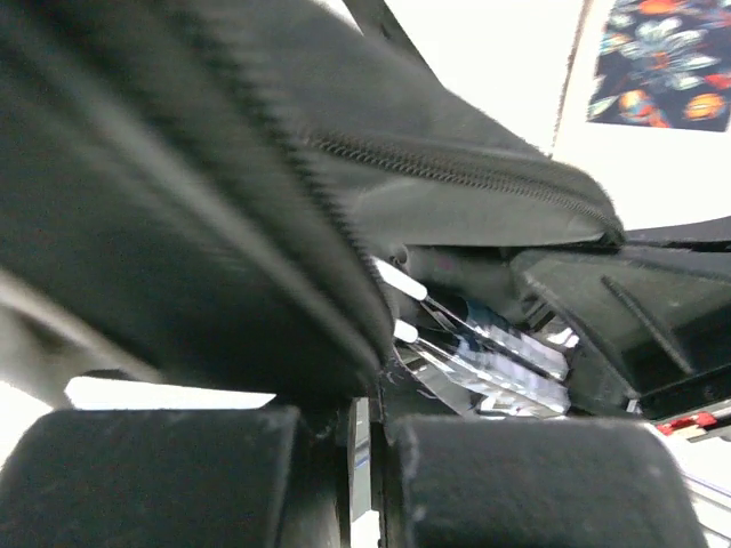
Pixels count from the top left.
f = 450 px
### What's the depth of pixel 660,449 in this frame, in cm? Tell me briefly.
Around 3.3 cm.

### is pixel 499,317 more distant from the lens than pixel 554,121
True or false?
false

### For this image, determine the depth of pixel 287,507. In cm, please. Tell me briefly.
Around 3.5 cm.

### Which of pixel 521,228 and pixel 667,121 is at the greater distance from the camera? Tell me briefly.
Pixel 667,121 sits farther back.

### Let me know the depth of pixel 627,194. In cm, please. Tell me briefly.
Around 49.7 cm.

